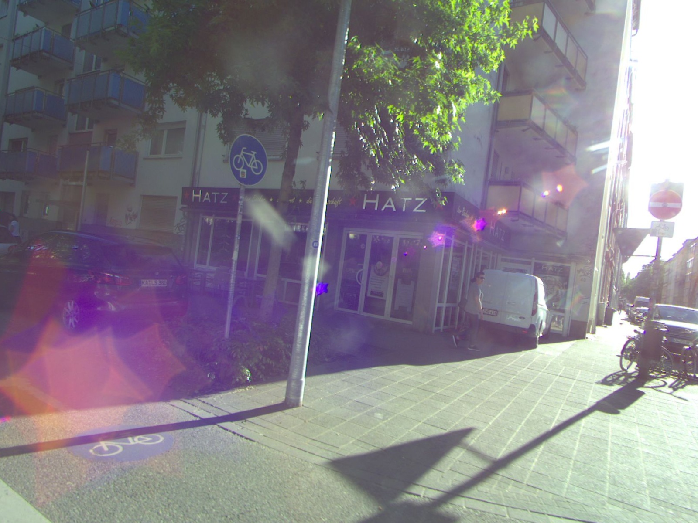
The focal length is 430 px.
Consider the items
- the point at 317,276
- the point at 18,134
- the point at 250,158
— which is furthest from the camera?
the point at 18,134

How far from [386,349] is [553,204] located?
9.76 metres

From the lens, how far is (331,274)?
12.4 meters

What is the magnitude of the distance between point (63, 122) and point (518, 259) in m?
22.0

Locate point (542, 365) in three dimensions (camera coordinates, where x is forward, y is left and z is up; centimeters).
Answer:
(863, -398, -204)

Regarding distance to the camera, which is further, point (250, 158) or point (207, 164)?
point (207, 164)

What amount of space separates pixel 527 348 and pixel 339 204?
6080 millimetres

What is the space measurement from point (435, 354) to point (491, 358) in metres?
1.22

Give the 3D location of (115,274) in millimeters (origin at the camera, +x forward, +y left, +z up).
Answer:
(6661, 3531, -194)

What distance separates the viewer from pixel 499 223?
14.2 m

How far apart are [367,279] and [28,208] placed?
73.2 ft

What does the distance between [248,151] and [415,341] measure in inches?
227

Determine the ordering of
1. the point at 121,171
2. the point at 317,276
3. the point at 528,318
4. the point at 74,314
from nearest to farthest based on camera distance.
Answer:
the point at 317,276 < the point at 74,314 < the point at 528,318 < the point at 121,171

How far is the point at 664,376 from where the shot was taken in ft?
27.9

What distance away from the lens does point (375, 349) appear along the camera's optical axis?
8256 mm

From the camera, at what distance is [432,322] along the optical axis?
35.5 ft

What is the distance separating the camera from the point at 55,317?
7.04m

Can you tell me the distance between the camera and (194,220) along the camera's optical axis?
1589 cm

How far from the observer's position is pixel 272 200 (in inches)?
521

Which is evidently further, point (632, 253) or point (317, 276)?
point (632, 253)

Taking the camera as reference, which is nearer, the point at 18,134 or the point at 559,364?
the point at 559,364

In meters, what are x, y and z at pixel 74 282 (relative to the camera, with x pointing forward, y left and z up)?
(6.64, 4.12, -0.31)

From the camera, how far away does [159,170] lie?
17299 mm
